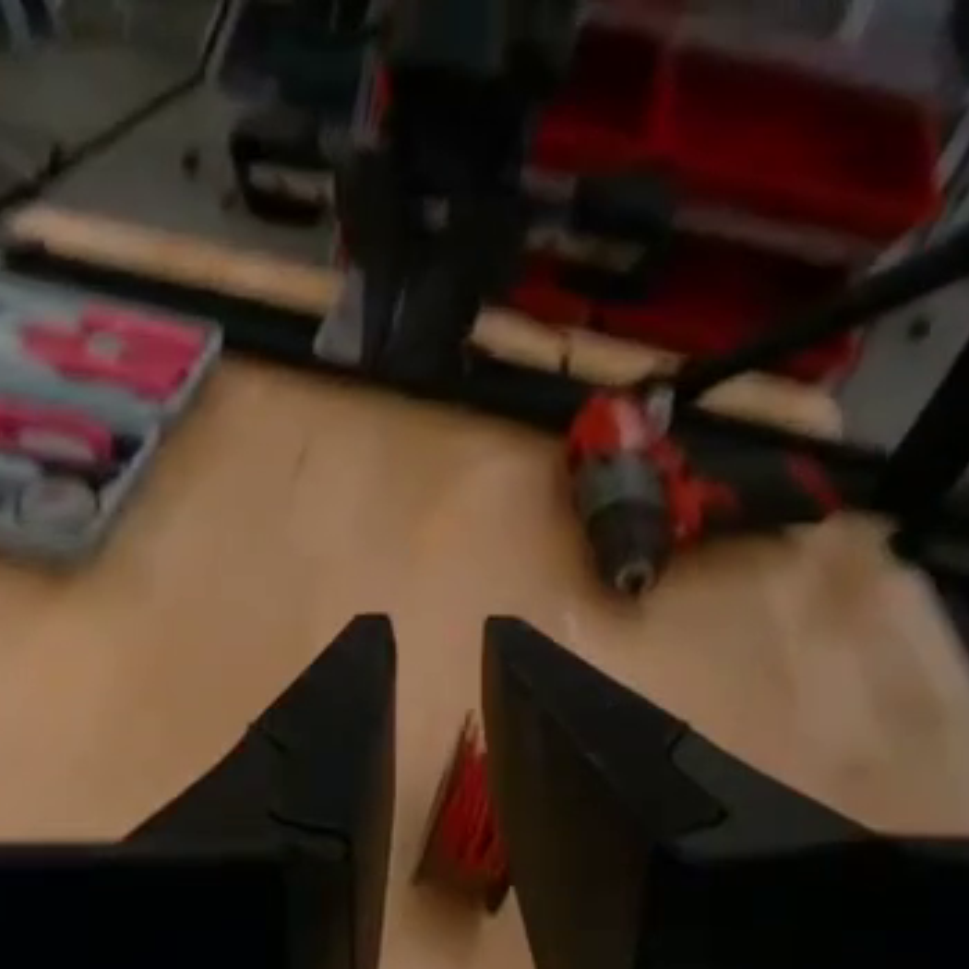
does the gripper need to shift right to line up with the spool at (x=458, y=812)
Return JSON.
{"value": true}
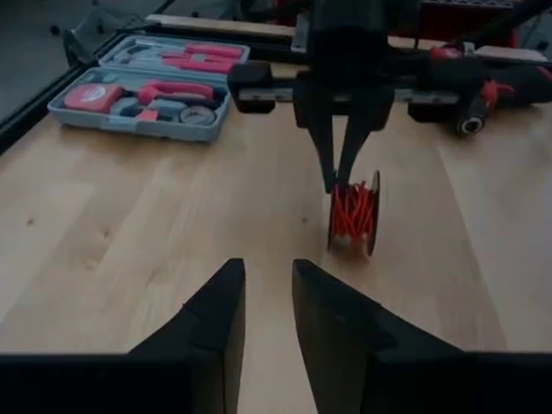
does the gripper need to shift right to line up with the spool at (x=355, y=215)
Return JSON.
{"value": true}
